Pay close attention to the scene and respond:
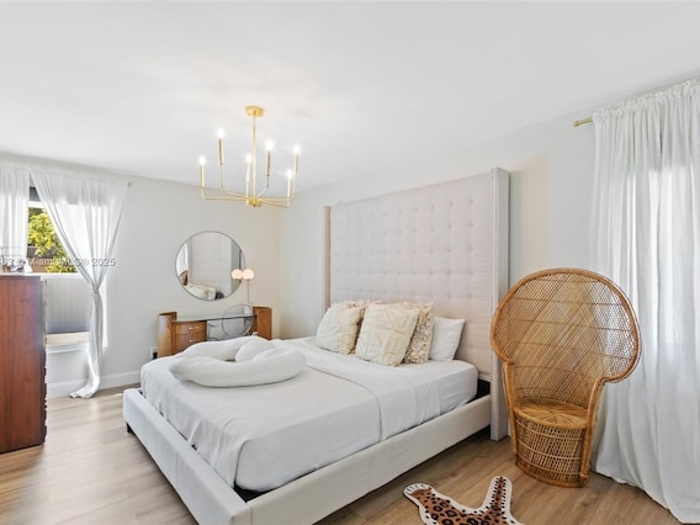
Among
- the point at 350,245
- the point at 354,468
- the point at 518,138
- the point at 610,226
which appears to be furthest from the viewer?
the point at 350,245

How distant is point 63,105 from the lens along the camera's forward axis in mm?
2370

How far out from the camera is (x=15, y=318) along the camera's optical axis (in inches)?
105

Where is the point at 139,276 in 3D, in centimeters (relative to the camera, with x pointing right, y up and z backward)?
(-241, -16, -417)

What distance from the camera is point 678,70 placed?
2.00m

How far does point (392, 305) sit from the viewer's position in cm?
320

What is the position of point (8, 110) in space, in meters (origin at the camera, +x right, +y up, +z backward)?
(-2.30, 1.02, -2.44)

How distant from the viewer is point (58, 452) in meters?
2.55

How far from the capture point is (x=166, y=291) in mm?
4363

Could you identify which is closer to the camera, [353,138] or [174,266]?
[353,138]

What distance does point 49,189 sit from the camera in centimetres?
358

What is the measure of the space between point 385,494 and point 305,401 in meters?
0.75

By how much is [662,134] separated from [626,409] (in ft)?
5.49

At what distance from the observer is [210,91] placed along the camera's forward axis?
2193 millimetres

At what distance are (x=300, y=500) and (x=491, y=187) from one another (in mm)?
2434

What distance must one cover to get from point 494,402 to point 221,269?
3616 mm

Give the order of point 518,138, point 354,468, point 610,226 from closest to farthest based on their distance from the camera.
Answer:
point 354,468 < point 610,226 < point 518,138

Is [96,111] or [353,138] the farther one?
[353,138]

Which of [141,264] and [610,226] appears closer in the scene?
[610,226]

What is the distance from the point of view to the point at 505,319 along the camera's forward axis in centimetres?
266

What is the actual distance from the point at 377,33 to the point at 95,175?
358 centimetres

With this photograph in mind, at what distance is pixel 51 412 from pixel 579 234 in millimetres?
4648

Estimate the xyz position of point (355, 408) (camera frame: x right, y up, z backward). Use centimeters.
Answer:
(3, -81, -200)
